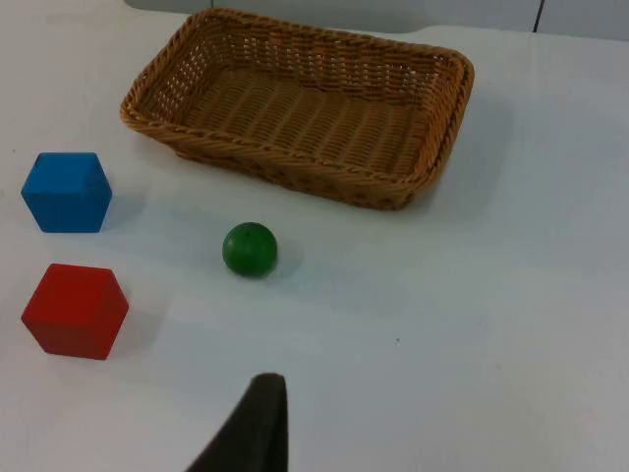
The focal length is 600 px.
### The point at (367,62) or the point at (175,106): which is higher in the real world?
the point at (367,62)

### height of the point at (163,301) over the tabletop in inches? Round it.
0 inches

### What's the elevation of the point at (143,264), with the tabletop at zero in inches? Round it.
0 inches

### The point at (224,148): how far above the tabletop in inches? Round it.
2 inches

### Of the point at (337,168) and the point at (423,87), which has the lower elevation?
the point at (423,87)

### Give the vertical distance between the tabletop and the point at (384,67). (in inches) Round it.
2 inches

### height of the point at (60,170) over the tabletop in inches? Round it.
2 inches

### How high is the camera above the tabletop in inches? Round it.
15 inches

